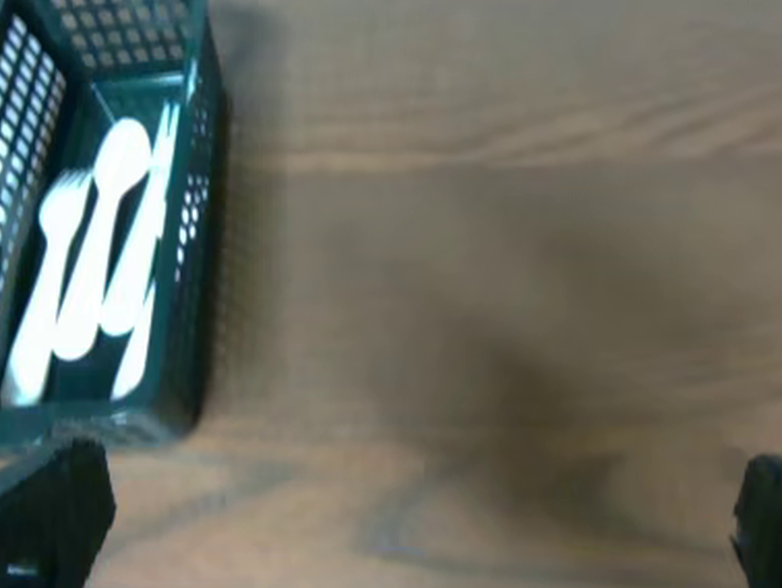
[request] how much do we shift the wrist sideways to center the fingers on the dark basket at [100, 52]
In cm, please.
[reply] Left 22 cm
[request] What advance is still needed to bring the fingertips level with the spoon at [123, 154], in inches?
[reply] 13 in
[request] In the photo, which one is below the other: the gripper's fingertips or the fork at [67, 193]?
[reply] The gripper's fingertips
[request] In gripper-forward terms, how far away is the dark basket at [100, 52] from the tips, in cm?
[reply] 39 cm
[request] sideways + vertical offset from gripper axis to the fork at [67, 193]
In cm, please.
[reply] Left 22 cm / down 6 cm
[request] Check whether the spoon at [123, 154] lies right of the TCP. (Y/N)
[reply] N
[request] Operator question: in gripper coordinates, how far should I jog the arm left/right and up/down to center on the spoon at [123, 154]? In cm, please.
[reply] Left 19 cm / down 5 cm
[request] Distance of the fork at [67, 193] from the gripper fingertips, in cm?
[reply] 38 cm
